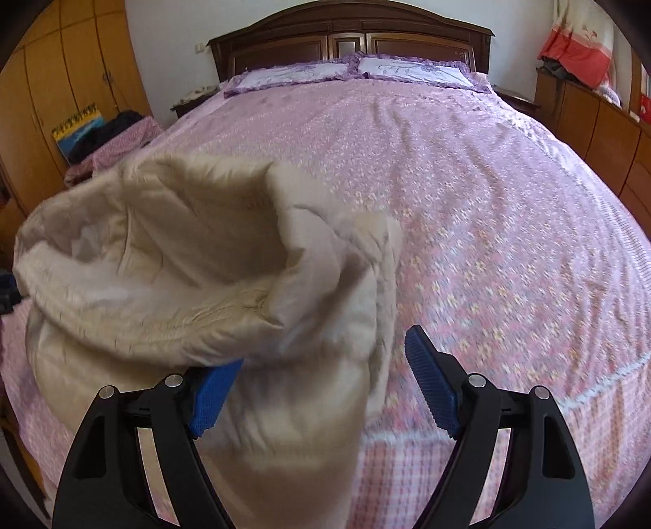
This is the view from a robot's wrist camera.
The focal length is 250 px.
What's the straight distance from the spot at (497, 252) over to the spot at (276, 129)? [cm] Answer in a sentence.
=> A straight line from the spot at (497, 252) to the spot at (276, 129) would be 50.8 centimetres long.
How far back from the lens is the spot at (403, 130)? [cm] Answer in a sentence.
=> The estimated depth of the spot at (403, 130) from the camera is 42.5 centimetres.
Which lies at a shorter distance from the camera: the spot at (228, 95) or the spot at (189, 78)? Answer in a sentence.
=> Between the spot at (228, 95) and the spot at (189, 78), the one more in the foreground is the spot at (228, 95).
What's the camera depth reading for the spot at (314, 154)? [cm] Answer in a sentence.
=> Relative to the camera, the spot at (314, 154) sits at a depth of 37.8 centimetres.
